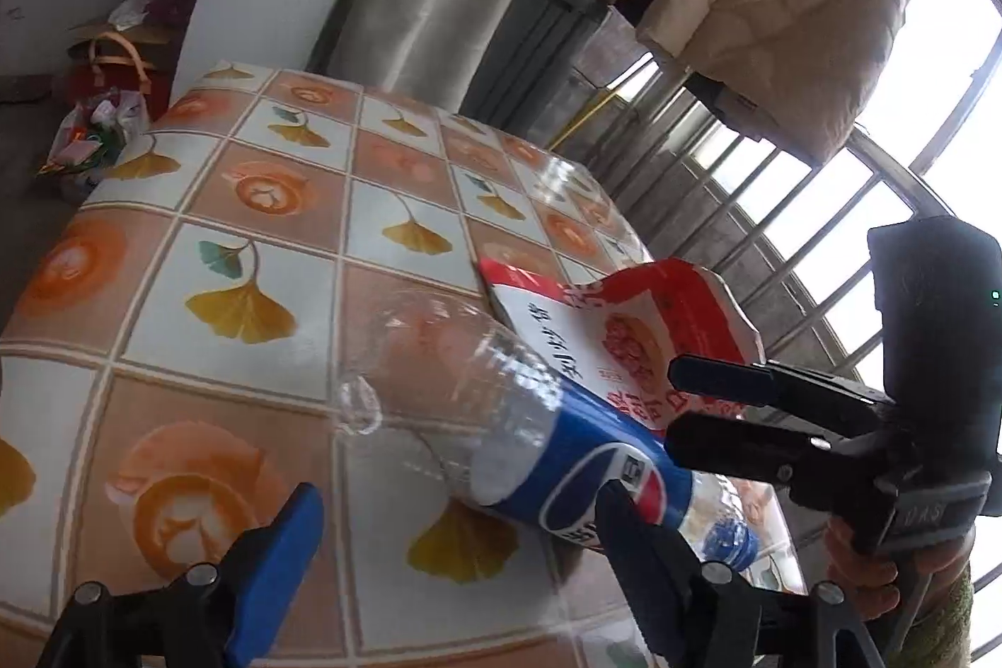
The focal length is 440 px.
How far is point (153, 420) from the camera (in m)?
0.128
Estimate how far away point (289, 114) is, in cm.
30.4
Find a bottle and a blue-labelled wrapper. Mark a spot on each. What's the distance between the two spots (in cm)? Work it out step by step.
Bottle: at (523, 442), depth ≈ 13.9 cm
Blue-labelled wrapper: at (598, 442), depth ≈ 14.6 cm
Offset across the image ≈ 2.8 cm
Depth offset = 14.6 - 13.9 = 0.7 cm
Total distance = sqrt(offset across the image^2 + depth offset^2) = sqrt(2.8^2 + 0.7^2) = 2.9 cm
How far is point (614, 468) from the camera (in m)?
0.147
